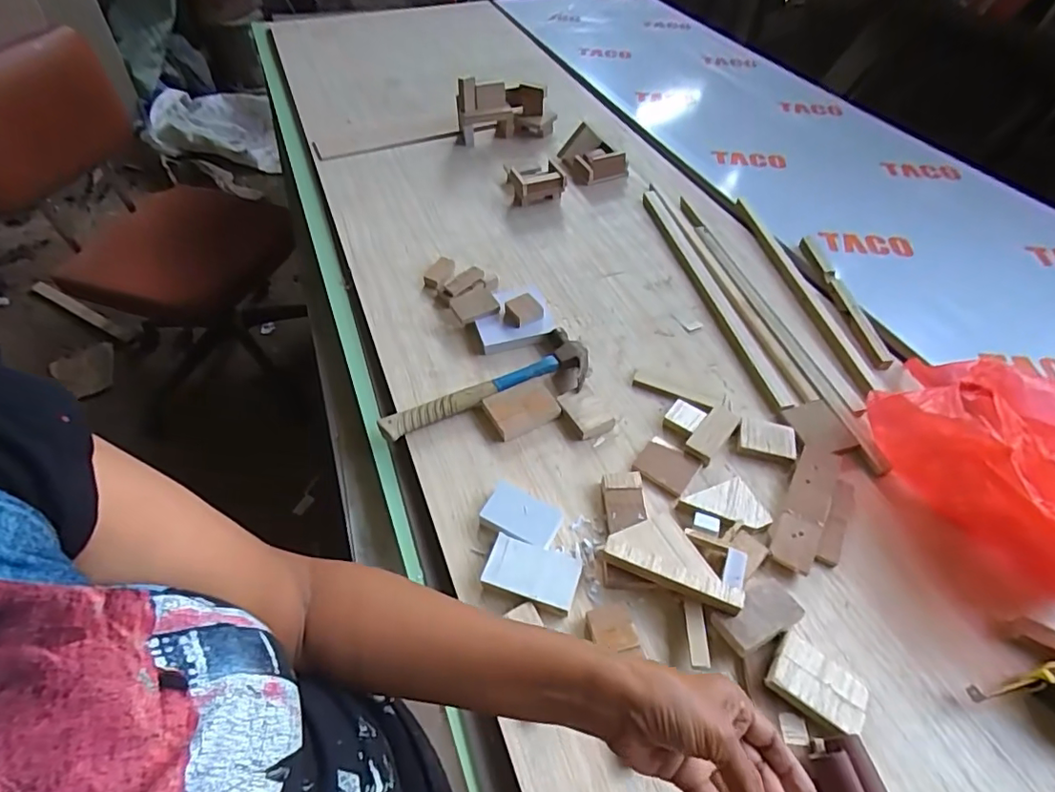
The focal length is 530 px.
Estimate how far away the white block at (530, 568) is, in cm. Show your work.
Opposite edges: (489, 554), (576, 588)
Physical size: about 9.4 cm
Size in the image = sqrt((576 - 489)^2 + (588 - 554)^2) = 93 px
Depth = focal length * physical size / size in the image = 530 * 9.4 / 93 = 53.6 cm
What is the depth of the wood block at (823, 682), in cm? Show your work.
Opposite edges: (774, 656), (865, 721)
Physical size: about 10.0 cm
Size in the image = sqrt((865 - 774)^2 + (721 - 656)^2) = 112 px
Depth = focal length * physical size / size in the image = 530 * 10.0 / 112 = 47.3 cm
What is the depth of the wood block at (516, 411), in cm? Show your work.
Opposite edges: (490, 424), (554, 395)
Physical size: about 9.0 cm
Size in the image = sqrt((554 - 490)^2 + (424 - 395)^2) = 70 px
Depth = focal length * physical size / size in the image = 530 * 9.0 / 70 = 68.1 cm
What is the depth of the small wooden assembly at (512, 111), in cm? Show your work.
Opposite edges: (457, 115), (555, 115)
Physical size: about 20.9 cm
Size in the image = 555 - 457 = 98 px
Depth = focal length * physical size / size in the image = 530 * 20.9 / 98 = 113.0 cm
